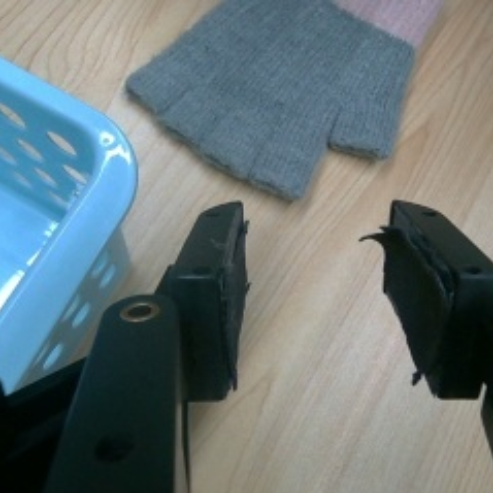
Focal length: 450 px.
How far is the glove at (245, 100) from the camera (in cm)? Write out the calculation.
Real size: about 12.2 cm
Endpoints: (139, 100), (401, 100)
Apparent size = 401 - 139 = 262 px
Depth = focal length * real size / apparent size = 450 * 12.2 / 262 = 21.0 cm
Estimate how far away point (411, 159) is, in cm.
21.5
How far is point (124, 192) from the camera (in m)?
0.097
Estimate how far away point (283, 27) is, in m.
0.220
